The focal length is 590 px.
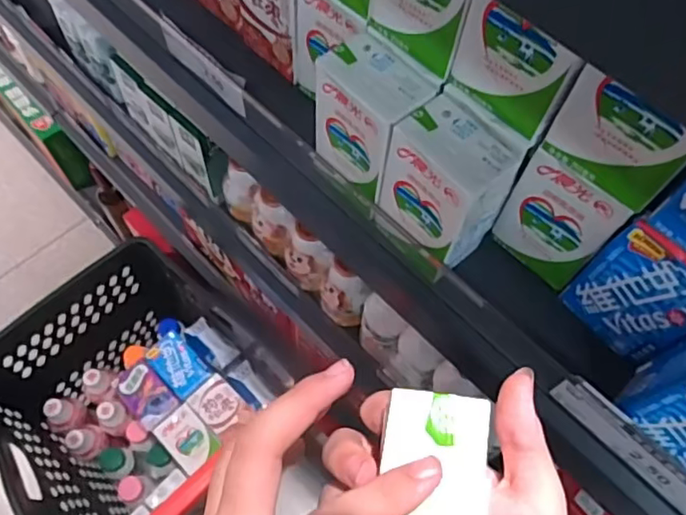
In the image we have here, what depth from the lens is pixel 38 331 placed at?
1.049 m

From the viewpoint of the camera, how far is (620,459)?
0.352m

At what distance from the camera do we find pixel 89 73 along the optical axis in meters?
0.811

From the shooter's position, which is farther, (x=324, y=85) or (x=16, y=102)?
(x=16, y=102)

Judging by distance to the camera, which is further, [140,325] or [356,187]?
[140,325]

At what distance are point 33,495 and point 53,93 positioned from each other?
2.542ft

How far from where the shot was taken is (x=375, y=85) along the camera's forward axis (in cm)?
34.6

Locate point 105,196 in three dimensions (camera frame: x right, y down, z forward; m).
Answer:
(-0.528, -0.136, 1.310)

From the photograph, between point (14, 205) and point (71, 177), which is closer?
point (71, 177)

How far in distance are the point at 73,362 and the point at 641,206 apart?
113.4cm

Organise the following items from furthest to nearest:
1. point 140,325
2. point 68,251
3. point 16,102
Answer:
point 68,251, point 16,102, point 140,325

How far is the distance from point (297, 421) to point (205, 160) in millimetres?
491

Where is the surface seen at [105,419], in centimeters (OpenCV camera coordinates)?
(-43.4, 29.6, 107.7)

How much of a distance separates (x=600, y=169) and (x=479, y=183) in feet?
0.206

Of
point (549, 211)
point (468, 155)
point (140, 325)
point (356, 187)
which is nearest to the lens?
point (468, 155)

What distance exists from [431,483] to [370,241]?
0.231 meters

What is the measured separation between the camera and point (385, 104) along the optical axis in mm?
338

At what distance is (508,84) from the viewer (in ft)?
1.027

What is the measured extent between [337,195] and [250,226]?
0.279 m

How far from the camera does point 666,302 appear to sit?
32.7cm

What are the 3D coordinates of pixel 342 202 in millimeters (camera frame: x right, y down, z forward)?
(0, -40, 433)

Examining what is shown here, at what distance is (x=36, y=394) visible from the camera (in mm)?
1121

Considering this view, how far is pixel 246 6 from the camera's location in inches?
18.07
